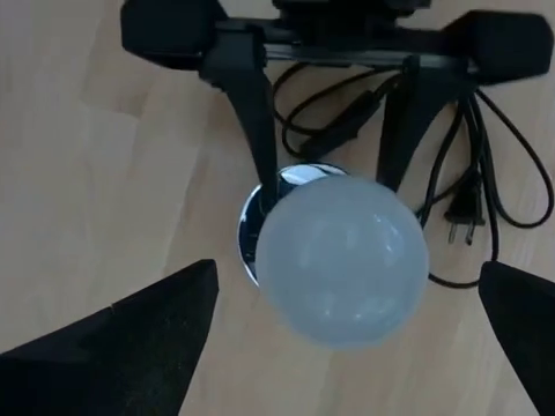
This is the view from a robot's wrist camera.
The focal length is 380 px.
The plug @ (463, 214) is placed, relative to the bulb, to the right in this shot.
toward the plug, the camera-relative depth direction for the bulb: farther
